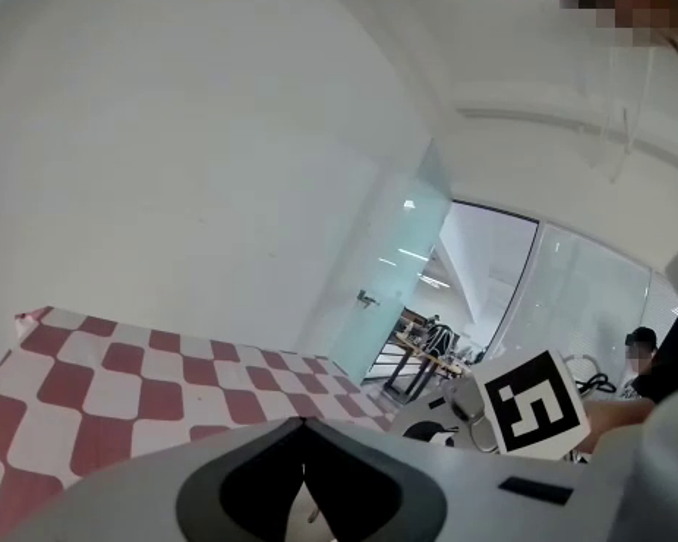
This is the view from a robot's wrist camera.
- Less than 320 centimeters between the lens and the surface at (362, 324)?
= Yes
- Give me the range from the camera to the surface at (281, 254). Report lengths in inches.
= 46.7
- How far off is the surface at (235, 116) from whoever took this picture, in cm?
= 81.7
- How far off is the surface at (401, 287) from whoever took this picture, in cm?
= 206.3
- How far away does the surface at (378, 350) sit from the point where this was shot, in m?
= 2.148
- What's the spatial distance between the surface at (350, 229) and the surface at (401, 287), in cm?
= 88.6
